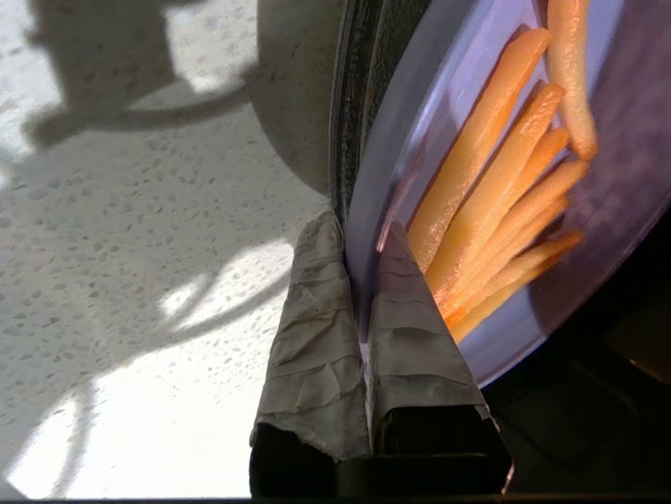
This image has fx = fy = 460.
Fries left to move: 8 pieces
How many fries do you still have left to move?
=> 8 pieces
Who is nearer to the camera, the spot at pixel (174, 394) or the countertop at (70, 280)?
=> countertop at (70, 280)
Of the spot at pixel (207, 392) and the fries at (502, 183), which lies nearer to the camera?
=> fries at (502, 183)
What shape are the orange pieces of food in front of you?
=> Long, thin sticks
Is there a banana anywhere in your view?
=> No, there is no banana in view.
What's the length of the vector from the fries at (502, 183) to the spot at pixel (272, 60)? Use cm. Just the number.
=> 8.7
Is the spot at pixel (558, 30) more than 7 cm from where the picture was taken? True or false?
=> True.
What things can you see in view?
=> Fries, a purple dish, a speckled countertop, gripper fingers
